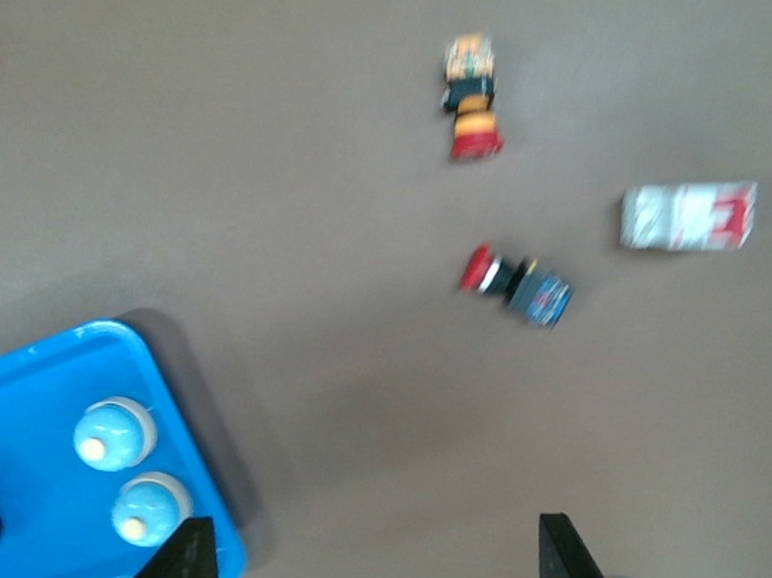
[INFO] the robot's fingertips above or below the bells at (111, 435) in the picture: below
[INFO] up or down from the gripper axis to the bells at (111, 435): down
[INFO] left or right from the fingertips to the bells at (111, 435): left
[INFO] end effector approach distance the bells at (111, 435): 0.29 meters
